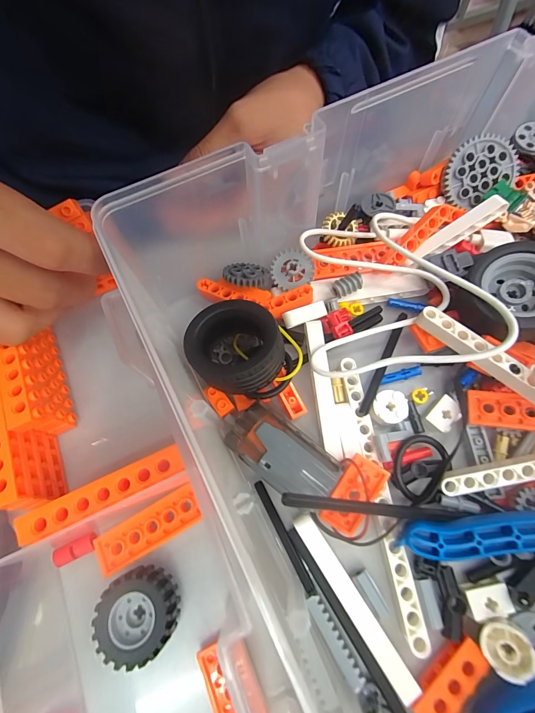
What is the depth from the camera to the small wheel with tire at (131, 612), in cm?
12.7
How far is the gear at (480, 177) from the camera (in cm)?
17.7
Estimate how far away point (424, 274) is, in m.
0.141
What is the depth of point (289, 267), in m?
0.169
